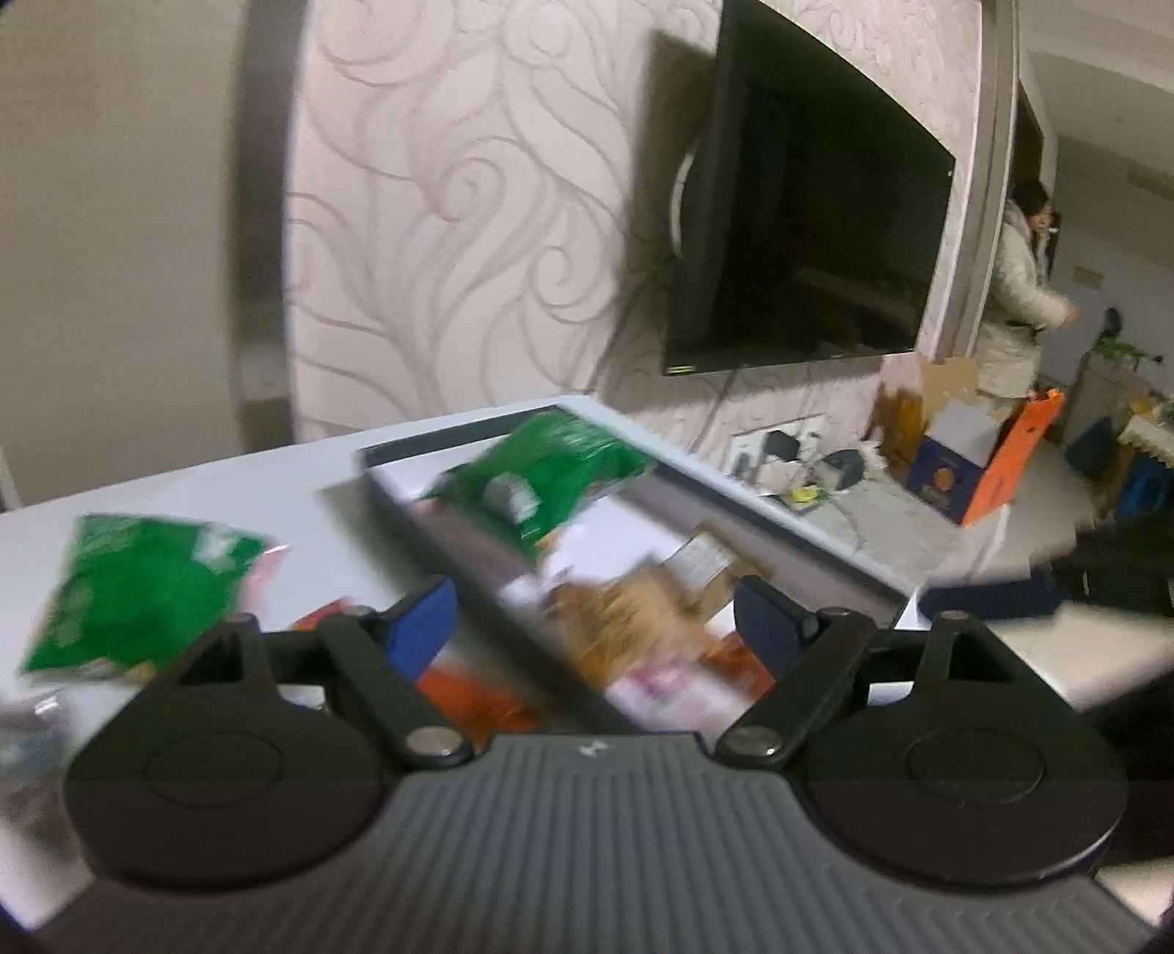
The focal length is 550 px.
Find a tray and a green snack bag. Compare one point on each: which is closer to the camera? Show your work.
Tray: pixel (654, 514), depth ≈ 37.2 cm
Green snack bag: pixel (527, 485), depth ≈ 28.1 cm
Compare the depths: 28.1 < 37.2
Answer: green snack bag
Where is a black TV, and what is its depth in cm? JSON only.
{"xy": [817, 194], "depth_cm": 70.6}
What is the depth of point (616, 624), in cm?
21.4
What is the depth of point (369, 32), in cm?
36.1
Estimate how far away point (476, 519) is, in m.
0.294
